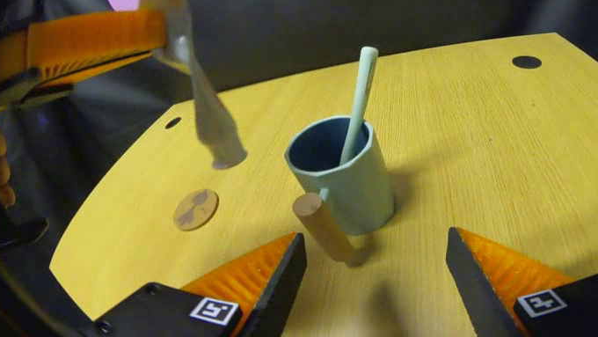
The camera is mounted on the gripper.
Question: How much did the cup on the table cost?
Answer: The photo doesn't show the price, so I can't tell.

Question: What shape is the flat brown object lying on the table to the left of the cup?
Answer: It is a round, flat disc.

Question: Quick one: depth of the point at (484, 163)? Report lengths in centimetres.
Answer: about 24.5 centimeters

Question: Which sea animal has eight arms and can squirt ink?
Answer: An octopus

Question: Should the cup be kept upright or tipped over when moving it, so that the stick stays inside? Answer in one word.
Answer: Upright

Question: please estimate depth for the light wooden tabletop at (557, 164)
Report lengths in centimetres.
Answer: about 19.1 centimeters

